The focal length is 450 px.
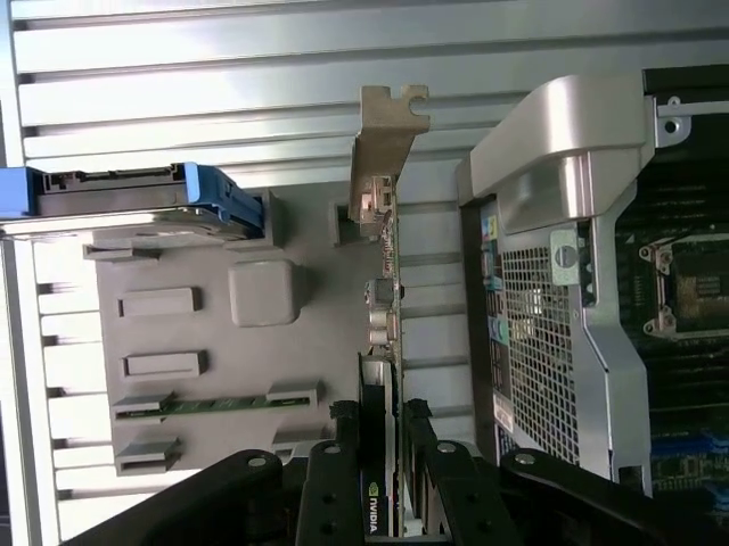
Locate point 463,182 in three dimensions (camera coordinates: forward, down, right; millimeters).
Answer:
(313, -67, 70)

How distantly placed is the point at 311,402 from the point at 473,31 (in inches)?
11.95

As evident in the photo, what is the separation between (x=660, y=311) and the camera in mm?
326

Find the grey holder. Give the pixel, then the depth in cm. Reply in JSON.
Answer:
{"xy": [309, 342], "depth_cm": 33.9}

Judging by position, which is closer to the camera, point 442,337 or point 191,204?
point 191,204

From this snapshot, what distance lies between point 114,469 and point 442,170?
1.125 feet

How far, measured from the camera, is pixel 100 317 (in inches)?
13.11

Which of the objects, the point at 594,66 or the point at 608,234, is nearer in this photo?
the point at 608,234

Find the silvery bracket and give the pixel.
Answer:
(382, 137)

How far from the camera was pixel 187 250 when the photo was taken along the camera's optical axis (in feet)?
1.09

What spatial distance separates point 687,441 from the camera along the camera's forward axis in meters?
0.33

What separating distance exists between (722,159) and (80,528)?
557mm

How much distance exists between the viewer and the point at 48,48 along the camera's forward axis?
33.8 centimetres

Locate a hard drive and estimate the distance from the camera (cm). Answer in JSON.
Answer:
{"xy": [125, 199], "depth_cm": 18.5}

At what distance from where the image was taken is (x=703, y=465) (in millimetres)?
332

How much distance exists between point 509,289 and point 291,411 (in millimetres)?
182

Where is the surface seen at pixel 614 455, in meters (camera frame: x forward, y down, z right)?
(0.178, 0.071, 0.101)

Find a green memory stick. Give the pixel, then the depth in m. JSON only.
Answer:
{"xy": [216, 403], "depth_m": 0.329}

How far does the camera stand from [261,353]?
0.34 m

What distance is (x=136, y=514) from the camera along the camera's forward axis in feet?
0.27

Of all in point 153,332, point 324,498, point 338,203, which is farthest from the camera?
point 153,332

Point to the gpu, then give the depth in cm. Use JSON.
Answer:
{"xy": [385, 307], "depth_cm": 16.1}
